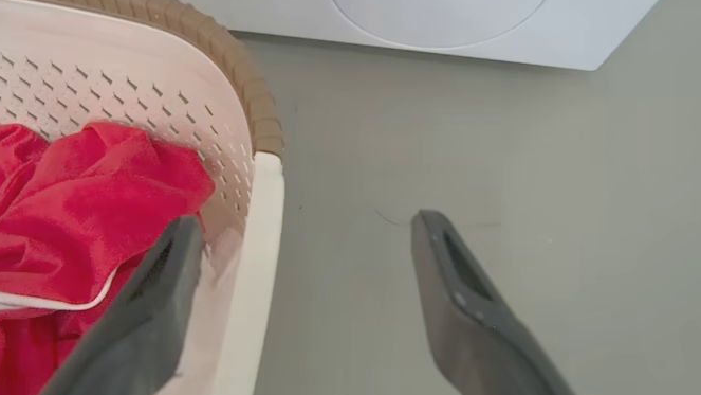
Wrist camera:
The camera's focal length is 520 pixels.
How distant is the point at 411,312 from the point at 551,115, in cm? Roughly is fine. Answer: 15 cm
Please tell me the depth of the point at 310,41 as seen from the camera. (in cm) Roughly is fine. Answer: It's roughly 34 cm from the lens.
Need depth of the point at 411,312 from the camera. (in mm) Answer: It's 301 mm away.
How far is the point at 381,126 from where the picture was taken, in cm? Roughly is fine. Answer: About 33 cm from the camera.
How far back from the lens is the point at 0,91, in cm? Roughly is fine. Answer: It's 24 cm away.
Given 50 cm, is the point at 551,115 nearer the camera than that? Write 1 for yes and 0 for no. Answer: 1
